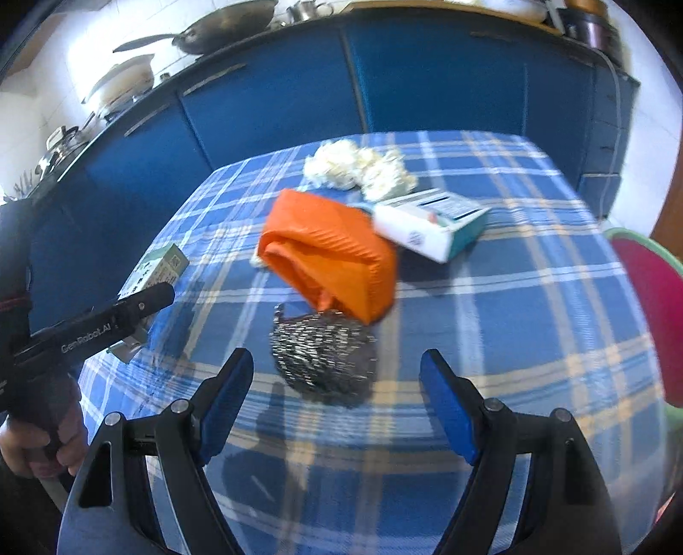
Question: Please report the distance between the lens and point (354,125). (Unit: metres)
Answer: 0.522

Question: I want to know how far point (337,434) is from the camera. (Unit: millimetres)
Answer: 119

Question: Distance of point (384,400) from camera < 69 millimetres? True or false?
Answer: False

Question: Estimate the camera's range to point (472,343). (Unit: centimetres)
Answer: 13.1

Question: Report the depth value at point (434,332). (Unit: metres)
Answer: 0.143

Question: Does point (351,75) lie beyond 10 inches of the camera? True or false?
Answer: True

